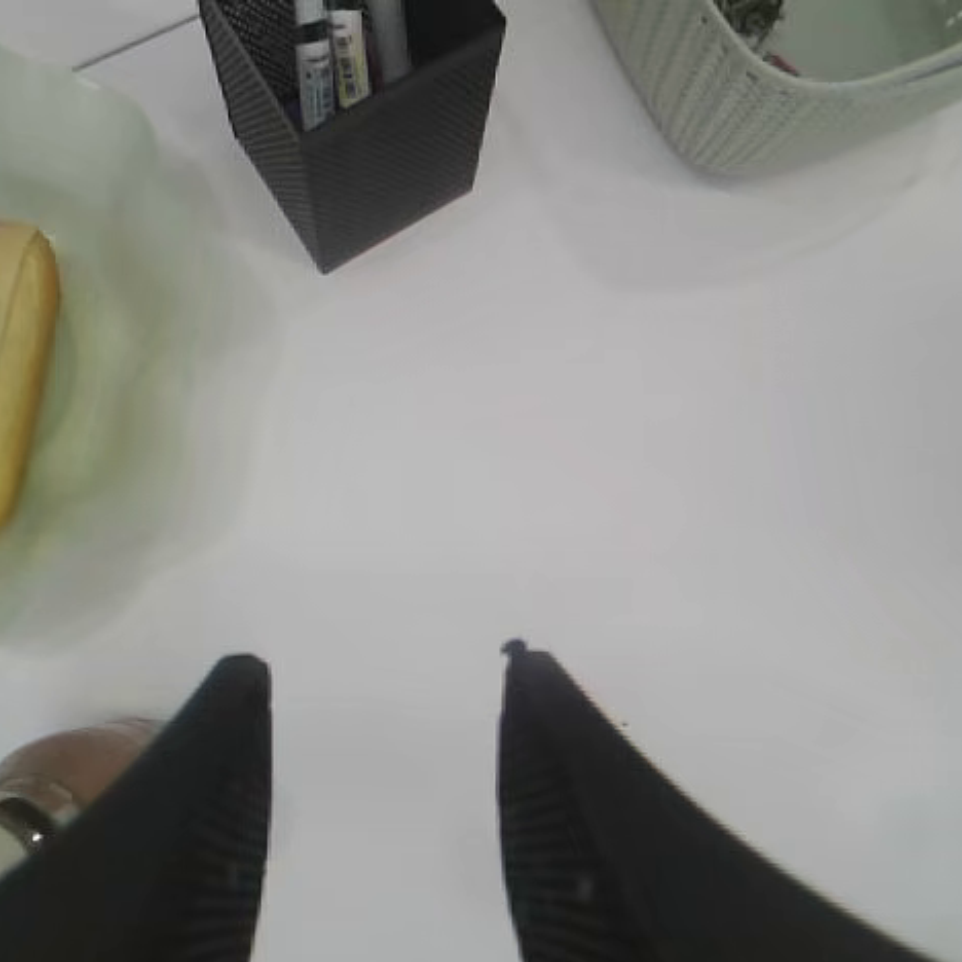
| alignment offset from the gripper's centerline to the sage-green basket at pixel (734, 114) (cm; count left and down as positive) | -11.5, -5.9 |
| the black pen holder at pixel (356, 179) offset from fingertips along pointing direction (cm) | 23.7 |
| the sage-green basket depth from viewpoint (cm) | 33.2 |
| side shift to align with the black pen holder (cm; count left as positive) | 0.8 |
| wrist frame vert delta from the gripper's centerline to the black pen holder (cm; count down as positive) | -4.0 |
